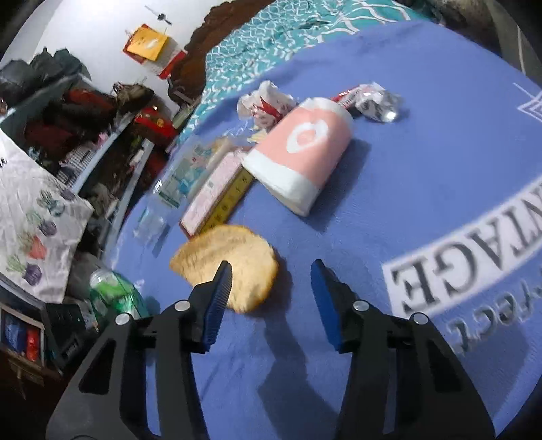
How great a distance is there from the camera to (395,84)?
0.159 m

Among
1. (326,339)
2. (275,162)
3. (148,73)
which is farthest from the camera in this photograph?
(148,73)

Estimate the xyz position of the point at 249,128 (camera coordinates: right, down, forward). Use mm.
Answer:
(-36, -152, 330)

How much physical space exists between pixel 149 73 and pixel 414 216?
243.8 cm

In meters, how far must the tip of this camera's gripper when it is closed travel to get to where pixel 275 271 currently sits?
0.004

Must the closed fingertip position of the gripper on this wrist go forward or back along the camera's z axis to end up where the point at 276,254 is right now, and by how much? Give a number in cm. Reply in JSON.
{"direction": "forward", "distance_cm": 2.5}

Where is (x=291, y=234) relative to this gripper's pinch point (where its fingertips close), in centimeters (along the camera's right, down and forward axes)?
(1.4, -2.5, 2.7)

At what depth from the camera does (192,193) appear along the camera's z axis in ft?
0.812

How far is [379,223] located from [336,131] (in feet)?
0.223

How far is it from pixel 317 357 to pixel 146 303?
273 millimetres

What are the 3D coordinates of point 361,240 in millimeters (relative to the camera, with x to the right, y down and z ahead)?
(55, 14, 118)

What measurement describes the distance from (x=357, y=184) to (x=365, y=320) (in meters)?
0.100

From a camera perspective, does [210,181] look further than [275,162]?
Yes

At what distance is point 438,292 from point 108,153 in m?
2.011

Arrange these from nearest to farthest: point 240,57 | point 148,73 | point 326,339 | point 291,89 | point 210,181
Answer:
point 326,339
point 210,181
point 291,89
point 240,57
point 148,73

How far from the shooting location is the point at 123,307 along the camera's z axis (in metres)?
0.189

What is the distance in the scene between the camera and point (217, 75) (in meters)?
0.906

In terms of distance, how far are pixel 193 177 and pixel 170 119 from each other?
204.7 centimetres

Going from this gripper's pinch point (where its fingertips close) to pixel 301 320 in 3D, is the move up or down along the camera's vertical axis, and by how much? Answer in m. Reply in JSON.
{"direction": "down", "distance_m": 0.026}

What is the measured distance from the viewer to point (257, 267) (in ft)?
0.459

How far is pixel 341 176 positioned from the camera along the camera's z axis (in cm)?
15.2

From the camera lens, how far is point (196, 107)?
1.628m

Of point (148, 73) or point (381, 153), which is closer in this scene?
point (381, 153)

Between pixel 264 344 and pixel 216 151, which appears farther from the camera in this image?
pixel 216 151

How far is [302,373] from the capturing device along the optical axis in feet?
0.315

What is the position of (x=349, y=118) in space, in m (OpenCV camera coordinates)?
(0.057, -0.073, 0.133)

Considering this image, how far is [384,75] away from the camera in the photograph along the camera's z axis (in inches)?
7.01
